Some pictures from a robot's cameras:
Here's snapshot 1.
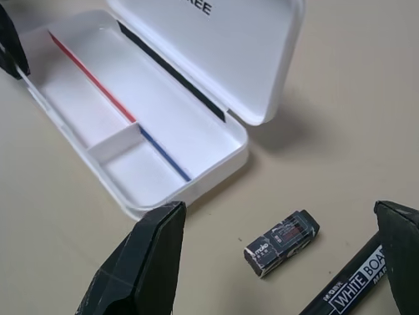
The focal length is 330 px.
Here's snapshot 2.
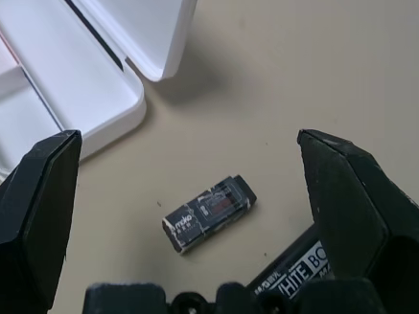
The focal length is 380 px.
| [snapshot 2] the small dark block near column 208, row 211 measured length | 4.3 cm |
